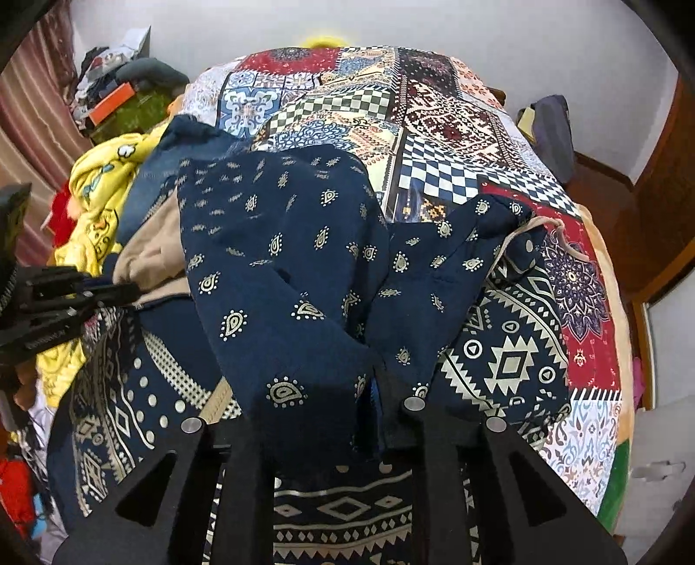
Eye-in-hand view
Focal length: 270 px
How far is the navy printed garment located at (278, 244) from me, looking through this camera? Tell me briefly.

Roughly 14.0cm from the viewpoint.

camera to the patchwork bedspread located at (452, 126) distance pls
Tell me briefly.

Roughly 36.8cm.

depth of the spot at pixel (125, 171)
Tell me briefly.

Estimated at 37.2cm.

